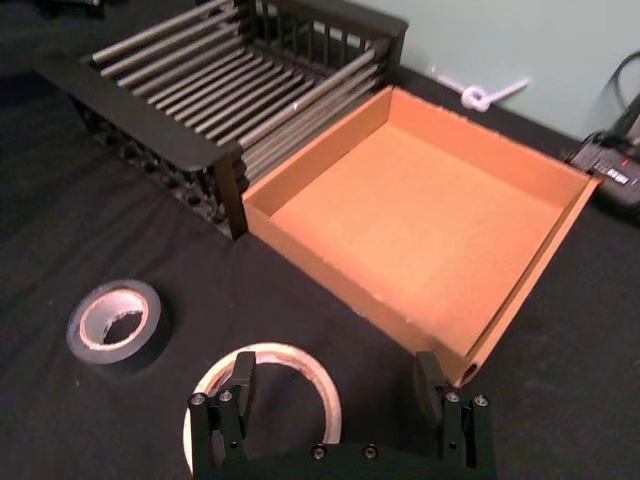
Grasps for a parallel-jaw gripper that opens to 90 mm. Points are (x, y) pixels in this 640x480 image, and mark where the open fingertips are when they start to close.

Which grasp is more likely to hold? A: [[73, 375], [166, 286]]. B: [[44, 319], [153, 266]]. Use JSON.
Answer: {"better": "A", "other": "slips"}

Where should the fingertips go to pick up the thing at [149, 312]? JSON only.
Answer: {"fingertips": [[72, 375], [173, 291]]}

